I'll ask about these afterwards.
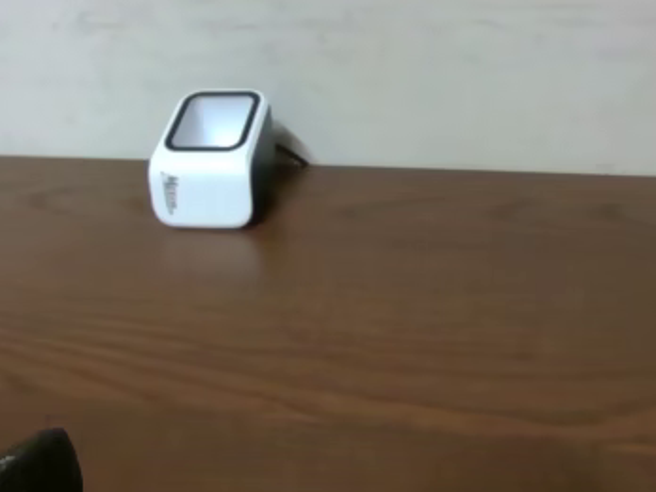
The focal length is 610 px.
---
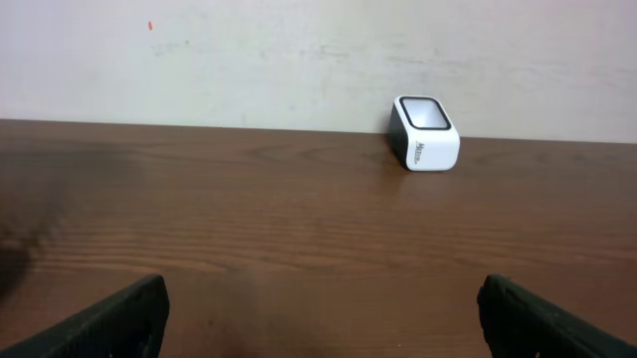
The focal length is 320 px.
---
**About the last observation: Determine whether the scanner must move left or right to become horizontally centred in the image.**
Left

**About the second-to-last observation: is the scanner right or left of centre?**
Left

